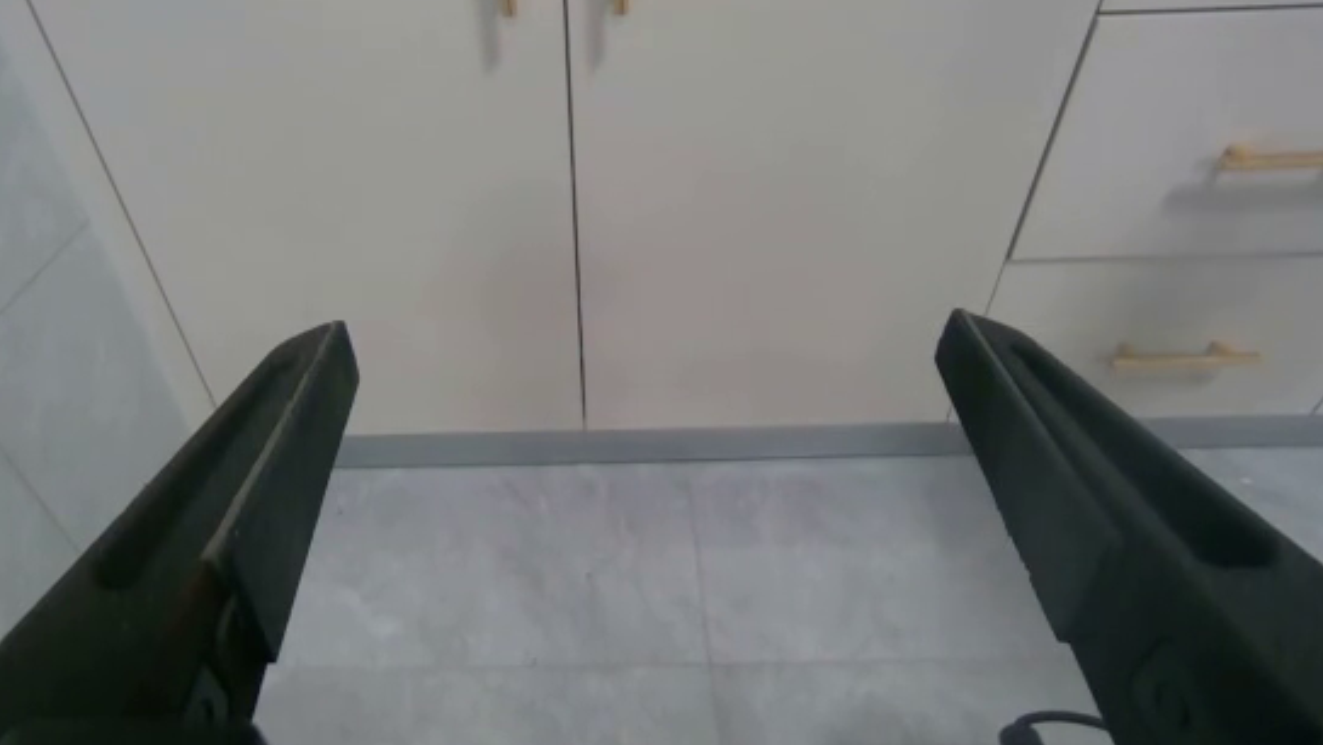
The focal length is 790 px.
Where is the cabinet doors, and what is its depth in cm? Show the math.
Location: (583, 175)
Edges: (576, 180), (1035, 180)
Span in the image = 1035 - 576 = 459 px
Physical span ≈ 39.7 cm
Distance from the camera = focal length * physical span / span in the image = 790 * 39.7 / 459 = 68.3 cm
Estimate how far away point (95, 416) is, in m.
0.696
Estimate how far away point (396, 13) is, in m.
0.578
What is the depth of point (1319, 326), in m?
0.798
